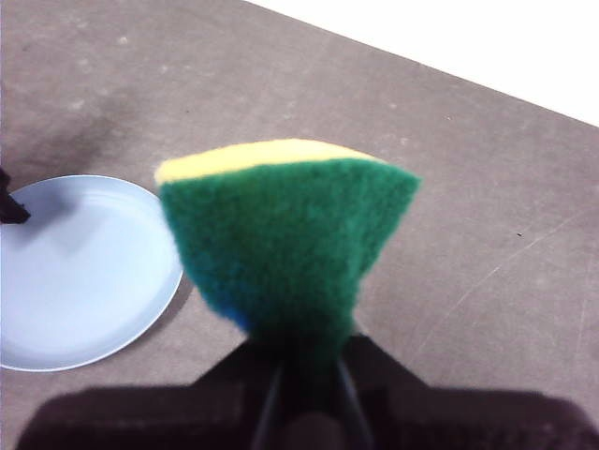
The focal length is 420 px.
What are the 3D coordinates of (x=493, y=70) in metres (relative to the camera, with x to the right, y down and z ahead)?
(0.297, -0.243, 0.675)

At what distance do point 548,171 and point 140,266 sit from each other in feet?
1.834

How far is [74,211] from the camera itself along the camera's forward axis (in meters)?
0.428

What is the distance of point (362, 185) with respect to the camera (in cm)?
8.7

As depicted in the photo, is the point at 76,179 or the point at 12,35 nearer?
the point at 76,179

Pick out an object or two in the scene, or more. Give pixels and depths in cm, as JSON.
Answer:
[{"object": "plate", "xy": [80, 273], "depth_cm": 39.6}, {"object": "sponge", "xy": [285, 239], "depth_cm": 8.4}]

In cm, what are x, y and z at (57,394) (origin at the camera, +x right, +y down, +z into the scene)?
(-20.3, 13.9, 34.4)

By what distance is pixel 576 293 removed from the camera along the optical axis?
49.9 cm

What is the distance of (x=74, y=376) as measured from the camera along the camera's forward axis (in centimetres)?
35.4

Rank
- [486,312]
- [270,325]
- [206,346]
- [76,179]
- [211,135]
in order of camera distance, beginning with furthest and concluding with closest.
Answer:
[211,135]
[486,312]
[76,179]
[206,346]
[270,325]

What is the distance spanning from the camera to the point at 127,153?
49.1 centimetres

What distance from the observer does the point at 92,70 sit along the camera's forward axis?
551 millimetres

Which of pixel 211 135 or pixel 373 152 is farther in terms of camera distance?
pixel 373 152

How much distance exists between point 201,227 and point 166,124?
48.4 cm

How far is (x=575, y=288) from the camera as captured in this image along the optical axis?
50.3 cm

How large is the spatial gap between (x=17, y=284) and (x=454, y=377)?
416 mm

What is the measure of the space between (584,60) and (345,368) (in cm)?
72.3

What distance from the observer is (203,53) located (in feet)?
2.005
